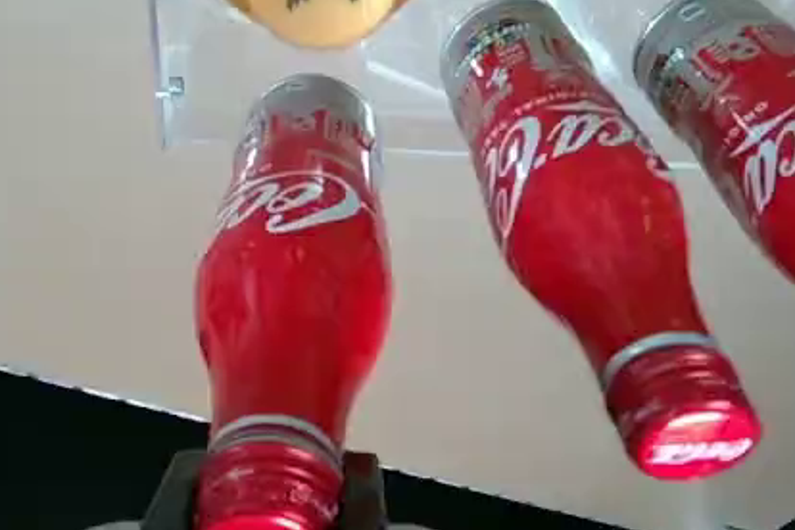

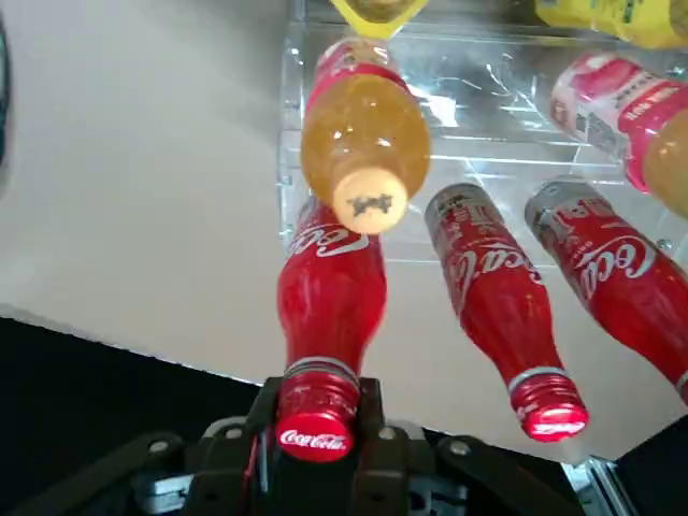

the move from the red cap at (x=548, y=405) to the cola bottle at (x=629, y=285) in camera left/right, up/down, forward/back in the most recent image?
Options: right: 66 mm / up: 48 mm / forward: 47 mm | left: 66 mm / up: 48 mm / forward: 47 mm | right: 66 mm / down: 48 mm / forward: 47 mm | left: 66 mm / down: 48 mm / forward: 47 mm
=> right: 66 mm / up: 48 mm / forward: 47 mm
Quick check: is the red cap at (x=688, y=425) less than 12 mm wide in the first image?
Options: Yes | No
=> No
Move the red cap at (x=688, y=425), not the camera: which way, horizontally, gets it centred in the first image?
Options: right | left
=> left
